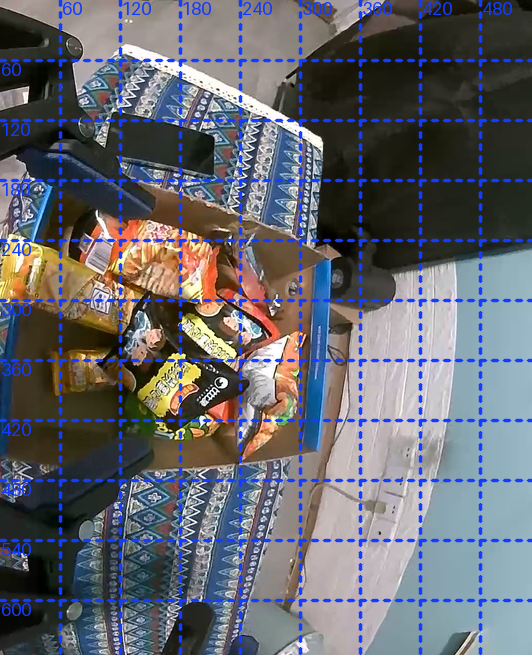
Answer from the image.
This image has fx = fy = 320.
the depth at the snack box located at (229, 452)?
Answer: ~285 mm
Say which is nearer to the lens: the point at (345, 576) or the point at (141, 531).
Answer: the point at (141, 531)
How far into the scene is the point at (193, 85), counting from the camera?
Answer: ~376 mm
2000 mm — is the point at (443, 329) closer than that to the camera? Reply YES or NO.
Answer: YES
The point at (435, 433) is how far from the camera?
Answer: ~728 mm
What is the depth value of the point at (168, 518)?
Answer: ~325 mm
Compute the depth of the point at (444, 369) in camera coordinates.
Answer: ~758 mm
